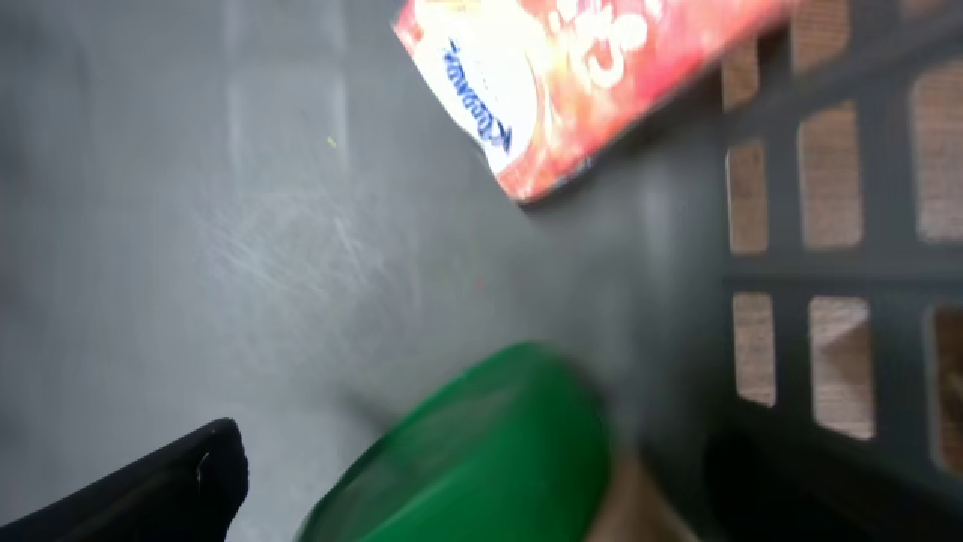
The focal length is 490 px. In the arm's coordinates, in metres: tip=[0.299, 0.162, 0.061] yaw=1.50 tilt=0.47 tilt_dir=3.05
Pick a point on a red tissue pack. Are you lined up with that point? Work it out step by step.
Red tissue pack: at (546, 70)
Where the gripper would land: (477, 394)
Gap right in the image ≈ 0.015 m
Gap up in the image ≈ 0.077 m
Image right, in the arm's axes = (cos(yaw), sin(yaw)) = (cos(1.50), sin(1.50)) = (0.071, 0.997)
Image up, in the arm's axes = (-sin(yaw), cos(yaw)) = (-0.997, 0.071)
Move = gap right × image right + gap up × image up = 0.015 × (0.071, 0.997) + 0.077 × (-0.997, 0.071) = (-0.076, 0.020) m
New position = tip + move = (0.299, 0.162) + (-0.076, 0.020) = (0.223, 0.182) m
Distance to move = √((-0.076)² + 0.020²) = 0.079 m
Lined up (within 0.02 m)? 0.079 ≥ 0.02, so no
